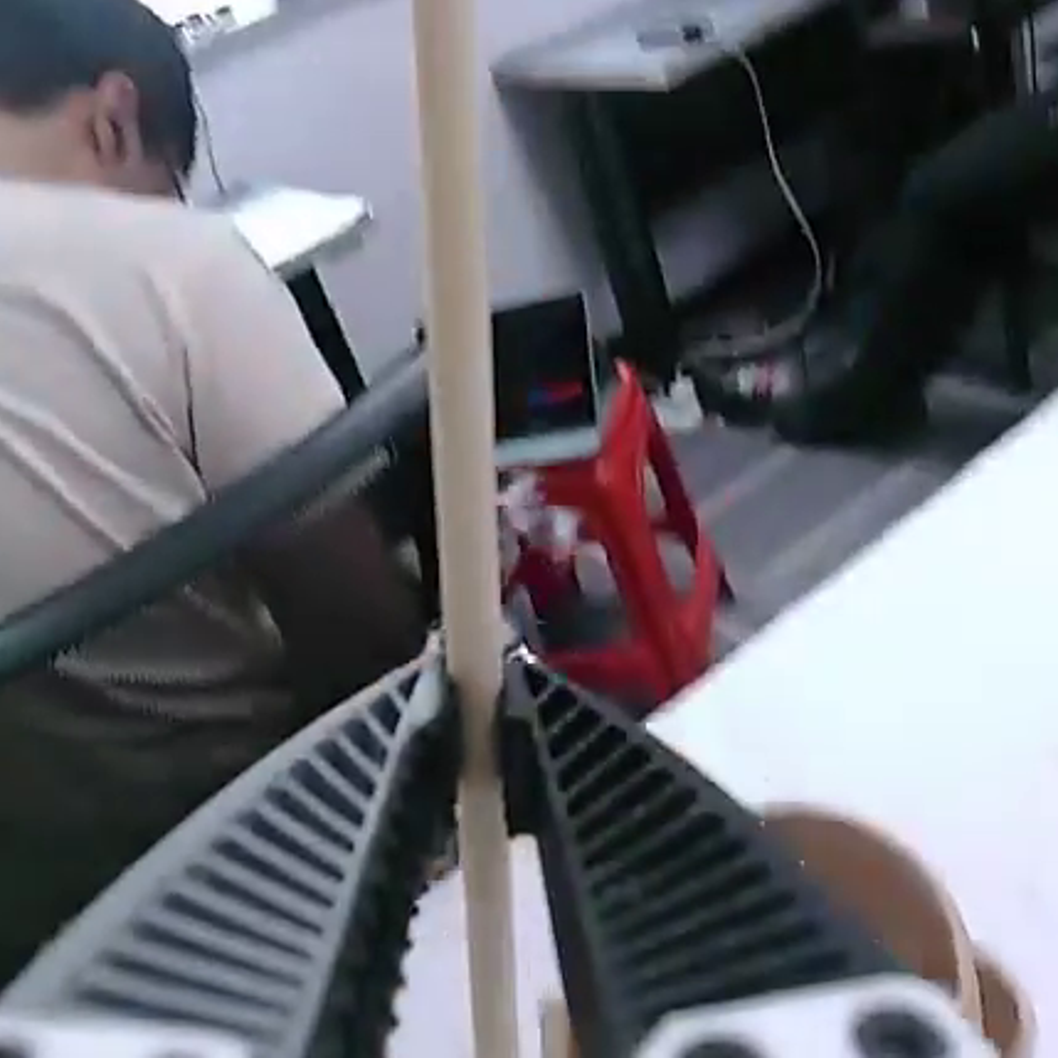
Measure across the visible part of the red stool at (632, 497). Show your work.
True size ~ 47.8 cm
Endpoints: (627, 366), (640, 698)
Size in the image = sqrt((640 - 627)**2 + (698 - 366)**2) = 332 px
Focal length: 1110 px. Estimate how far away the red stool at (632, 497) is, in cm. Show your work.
Distance from the camera = focal length * true size / size in the image = 1110 * 47.8 / 332 = 159.8 cm
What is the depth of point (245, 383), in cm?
67.4
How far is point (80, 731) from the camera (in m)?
0.67
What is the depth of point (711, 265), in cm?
247.3
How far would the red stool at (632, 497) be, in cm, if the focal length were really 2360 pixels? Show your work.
Distance from the camera = focal length * true size / size in the image = 2360 * 47.8 / 332 = 339.8 cm
